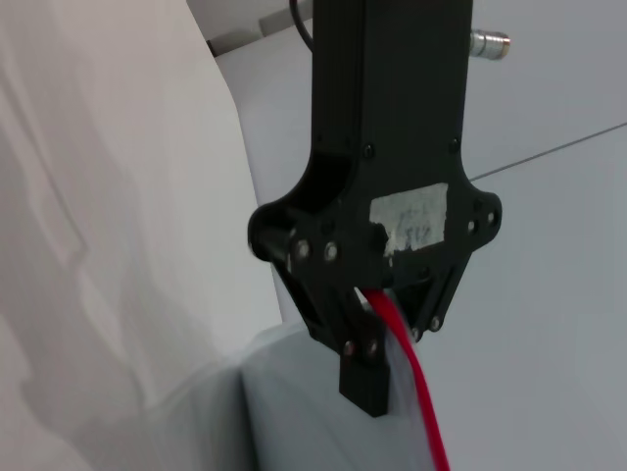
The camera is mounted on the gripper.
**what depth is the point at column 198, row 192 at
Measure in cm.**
48.3

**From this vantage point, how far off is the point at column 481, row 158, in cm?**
63.9

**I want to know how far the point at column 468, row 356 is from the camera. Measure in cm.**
55.4

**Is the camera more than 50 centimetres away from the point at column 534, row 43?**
yes

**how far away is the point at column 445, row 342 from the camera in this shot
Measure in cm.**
56.5

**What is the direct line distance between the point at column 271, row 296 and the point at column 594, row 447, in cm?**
33.7

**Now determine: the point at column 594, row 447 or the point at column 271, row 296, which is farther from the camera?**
point at column 271, row 296

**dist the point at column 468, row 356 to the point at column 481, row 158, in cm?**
21.6

